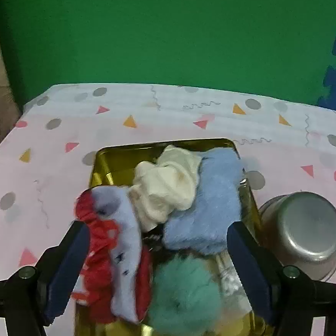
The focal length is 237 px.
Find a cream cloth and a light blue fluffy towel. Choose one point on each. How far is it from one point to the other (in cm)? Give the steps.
Cream cloth: pixel (166, 185), depth ~ 18.3 cm
Light blue fluffy towel: pixel (205, 205), depth ~ 18.1 cm
Gap across the image ~ 3.5 cm
Depth gap = 18.3 - 18.1 = 0.2 cm
Distance = sqrt(gap across the image**2 + depth gap**2) = sqrt(3.5**2 + 0.2**2) = 3.5 cm
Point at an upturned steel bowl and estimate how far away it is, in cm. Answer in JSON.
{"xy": [303, 230], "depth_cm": 20.5}
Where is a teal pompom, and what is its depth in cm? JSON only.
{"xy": [185, 297], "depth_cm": 15.6}
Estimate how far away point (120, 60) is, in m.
0.466
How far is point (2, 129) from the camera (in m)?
0.516
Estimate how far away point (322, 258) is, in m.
0.185
